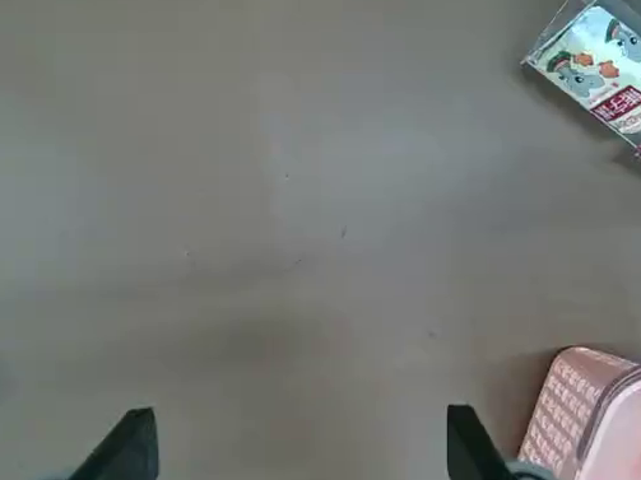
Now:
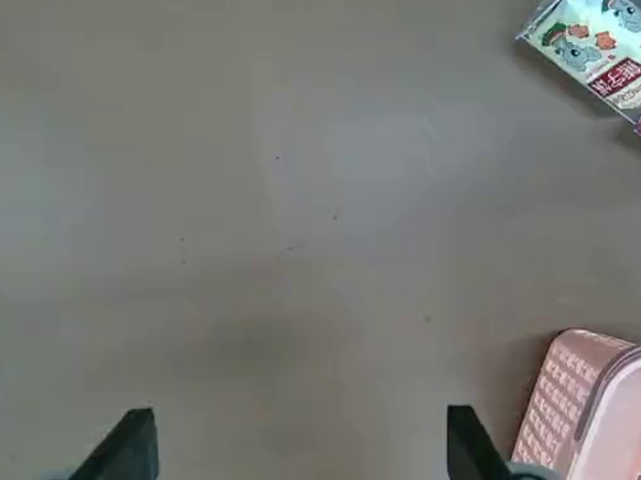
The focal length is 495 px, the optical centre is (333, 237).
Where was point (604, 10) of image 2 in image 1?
[608, 40]
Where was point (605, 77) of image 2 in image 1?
[608, 102]
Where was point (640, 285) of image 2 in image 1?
[640, 305]
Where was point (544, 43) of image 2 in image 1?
[549, 69]
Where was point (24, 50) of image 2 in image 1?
[42, 67]
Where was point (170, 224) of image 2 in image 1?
[180, 239]
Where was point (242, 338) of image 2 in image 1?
[250, 351]
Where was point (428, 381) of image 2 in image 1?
[432, 396]
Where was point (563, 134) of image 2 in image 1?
[567, 156]
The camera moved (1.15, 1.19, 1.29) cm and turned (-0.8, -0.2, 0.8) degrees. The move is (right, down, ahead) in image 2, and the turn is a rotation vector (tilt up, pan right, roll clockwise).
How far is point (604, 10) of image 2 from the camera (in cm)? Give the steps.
Same point in image 1: (608, 40)
Lens distortion: small
With the camera's turn undone = (608, 40) rotated by (0.8, 0.2, -0.8) degrees = (609, 28)
Shift in y = 28 - 10 = 18 px
Pixels from centre = 28 - 237 = -209 px
Depth = (focal length * move down - pixels from centre * move ahead) / shift = (495 * 1.19 - (-209) * 1.29) / 18 = (589.05 - (-269.61)) / 18 = 858.66 / 18 = 47.7 cm
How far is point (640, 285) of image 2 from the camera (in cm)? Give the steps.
Same point in image 1: (640, 305)
Lens distortion: small
With the camera's turn undone = (640, 305) rotated by (0.8, 0.2, -0.8) degrees = (643, 294)
Shift in y = 294 - 285 = 9 px, too small to triangulate
Estimated depth: about 62.4 cm
